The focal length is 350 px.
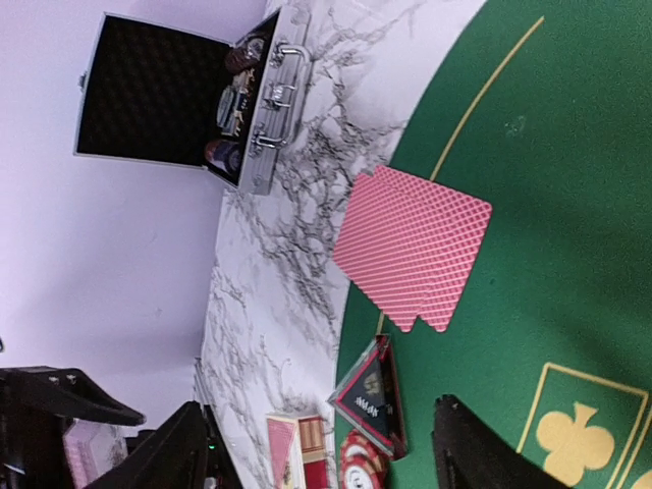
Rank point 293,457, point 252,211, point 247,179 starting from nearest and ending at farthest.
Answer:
1. point 293,457
2. point 247,179
3. point 252,211

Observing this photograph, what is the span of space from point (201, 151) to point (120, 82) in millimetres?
165

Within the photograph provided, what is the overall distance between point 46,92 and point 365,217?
1.738 ft

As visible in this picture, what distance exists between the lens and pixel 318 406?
0.797 ft

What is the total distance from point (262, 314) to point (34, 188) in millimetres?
428

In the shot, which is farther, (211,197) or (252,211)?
(211,197)

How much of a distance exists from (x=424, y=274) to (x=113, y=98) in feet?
1.522

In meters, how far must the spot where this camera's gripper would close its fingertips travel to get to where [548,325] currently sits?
0.088

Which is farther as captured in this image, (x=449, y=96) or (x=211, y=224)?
(x=211, y=224)

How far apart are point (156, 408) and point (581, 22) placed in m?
0.825

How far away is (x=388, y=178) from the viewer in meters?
0.197

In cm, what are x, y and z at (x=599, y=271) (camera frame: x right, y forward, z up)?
(9.6, 9.3, -1.0)

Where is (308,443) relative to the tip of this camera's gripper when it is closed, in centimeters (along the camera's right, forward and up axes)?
(-0.8, 13.2, -9.4)

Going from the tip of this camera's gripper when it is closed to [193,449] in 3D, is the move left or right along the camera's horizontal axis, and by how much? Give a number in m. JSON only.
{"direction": "left", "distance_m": 0.035}

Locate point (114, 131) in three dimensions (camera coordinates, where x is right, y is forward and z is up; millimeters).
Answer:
(-285, 420, 154)

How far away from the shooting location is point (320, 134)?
0.915 ft

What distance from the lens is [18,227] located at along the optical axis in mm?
424

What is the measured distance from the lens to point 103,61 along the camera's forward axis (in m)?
0.373

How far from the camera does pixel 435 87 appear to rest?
0.553 feet

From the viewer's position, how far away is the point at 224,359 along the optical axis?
0.465m

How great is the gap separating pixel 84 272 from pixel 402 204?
0.545 meters

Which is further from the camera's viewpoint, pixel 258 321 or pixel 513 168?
pixel 258 321

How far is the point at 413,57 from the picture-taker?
0.612ft

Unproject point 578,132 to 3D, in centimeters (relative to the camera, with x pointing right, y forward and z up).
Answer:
(9.7, 10.1, 4.0)

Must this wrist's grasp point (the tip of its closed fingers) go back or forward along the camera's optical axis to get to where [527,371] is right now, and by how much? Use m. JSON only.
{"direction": "forward", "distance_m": 0.019}

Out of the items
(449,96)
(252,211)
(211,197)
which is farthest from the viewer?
(211,197)

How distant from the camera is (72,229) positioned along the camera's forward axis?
1.555 ft
